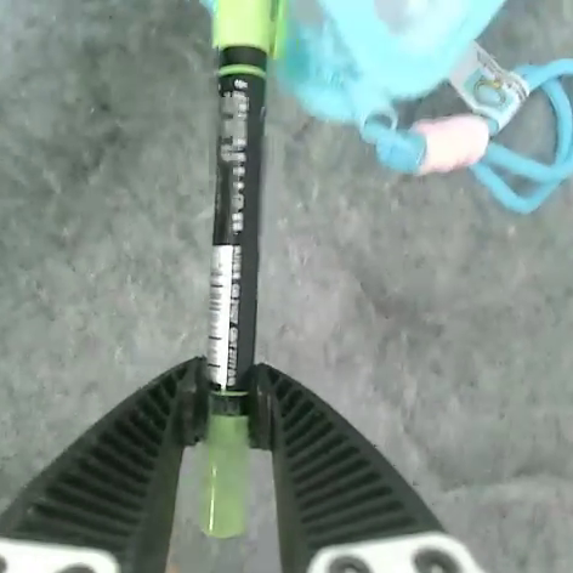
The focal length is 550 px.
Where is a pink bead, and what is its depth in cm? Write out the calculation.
Position in the image: (440, 145)
Edge pixels: (426, 146), (488, 138)
Apparent span = √((488 − 426)² + (146 − 138)²) = 63 px
Actual span ≈ 2.6 cm
Depth = focal length × actual span / apparent span = 550 × 2.6 / 63 = 22.7 cm
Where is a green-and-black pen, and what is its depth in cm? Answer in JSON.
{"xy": [234, 243], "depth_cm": 12.6}
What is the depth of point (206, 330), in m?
0.234
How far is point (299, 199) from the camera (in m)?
0.227
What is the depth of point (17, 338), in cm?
23.2
